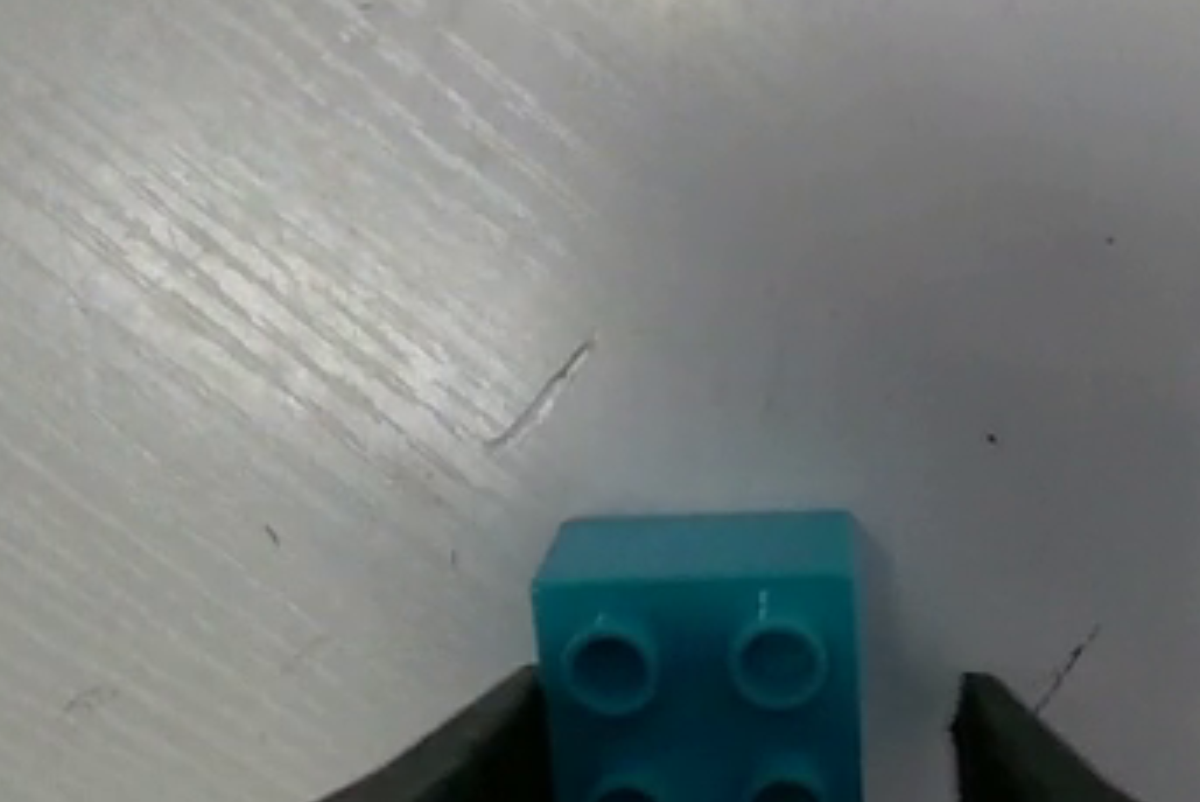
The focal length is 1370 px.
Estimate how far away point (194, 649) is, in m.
0.15
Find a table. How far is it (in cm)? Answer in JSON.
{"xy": [218, 138], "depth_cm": 13.7}
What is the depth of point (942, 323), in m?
0.14
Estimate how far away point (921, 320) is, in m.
0.14
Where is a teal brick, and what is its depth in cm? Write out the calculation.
Location: (704, 684)
Opposite edges: (546, 691), (860, 683)
Span in pixels = √((860 - 546)² + (691 - 683)²) = 314 px
Physical span ≈ 3.0 cm
Depth = focal length · physical span / span in pixels = 1370 · 3.0 / 314 = 13.1 cm
